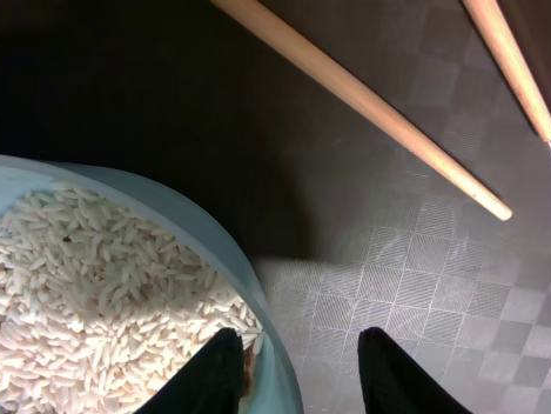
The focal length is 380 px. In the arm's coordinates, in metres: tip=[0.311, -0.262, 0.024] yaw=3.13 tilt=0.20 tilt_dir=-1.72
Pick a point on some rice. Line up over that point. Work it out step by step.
Rice: pixel (99, 304)
Where the gripper would land: (291, 293)
Gap right in the image ≈ -0.055 m
Gap up in the image ≈ 0.004 m
Image right, in the arm's axes = (cos(yaw), sin(yaw)) = (cos(3.13), sin(3.13)) = (-1.000, 0.012)
Image up, in the arm's axes = (-sin(yaw), cos(yaw)) = (-0.012, -1.000)
Move = gap right × image right + gap up × image up = -0.055 × (-1.000, 0.012) + 0.004 × (-0.012, -1.000) = (0.055, -0.005) m
Goal = tip + move = (0.311, -0.262) + (0.055, -0.005) = (0.366, -0.267) m
Distance to move = √(0.055² + (-0.005)²) = 0.055 m
Already lined up (within 0.02 m)? 0.055 ≥ 0.02, so no
